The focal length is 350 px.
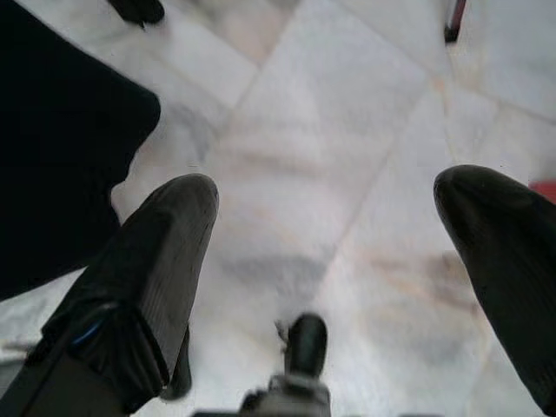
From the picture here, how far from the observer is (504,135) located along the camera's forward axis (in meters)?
0.657

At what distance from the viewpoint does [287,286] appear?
63.5cm

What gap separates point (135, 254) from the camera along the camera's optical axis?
0.063 metres

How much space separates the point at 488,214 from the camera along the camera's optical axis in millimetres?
77

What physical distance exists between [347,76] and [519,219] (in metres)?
0.677

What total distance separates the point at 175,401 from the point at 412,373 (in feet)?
1.361

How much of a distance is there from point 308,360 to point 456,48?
0.647m

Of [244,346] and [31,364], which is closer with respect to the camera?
[31,364]

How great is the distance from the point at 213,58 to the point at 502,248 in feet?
2.401

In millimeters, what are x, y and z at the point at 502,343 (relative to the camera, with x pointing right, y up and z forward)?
(50, -32, 79)

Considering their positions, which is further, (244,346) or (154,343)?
(244,346)

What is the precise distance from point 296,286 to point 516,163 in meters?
0.464

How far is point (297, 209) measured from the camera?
0.655m

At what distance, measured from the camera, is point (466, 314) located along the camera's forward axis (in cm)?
61.2

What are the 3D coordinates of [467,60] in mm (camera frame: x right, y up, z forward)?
(368, 279, 681)

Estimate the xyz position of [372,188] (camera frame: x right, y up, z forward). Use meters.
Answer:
(0.173, 0.029, 0.653)

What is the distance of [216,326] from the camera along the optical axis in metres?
0.632

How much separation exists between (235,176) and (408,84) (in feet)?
1.245

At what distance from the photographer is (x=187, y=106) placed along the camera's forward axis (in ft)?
2.306

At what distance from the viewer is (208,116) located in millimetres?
696

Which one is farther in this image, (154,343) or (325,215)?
(325,215)
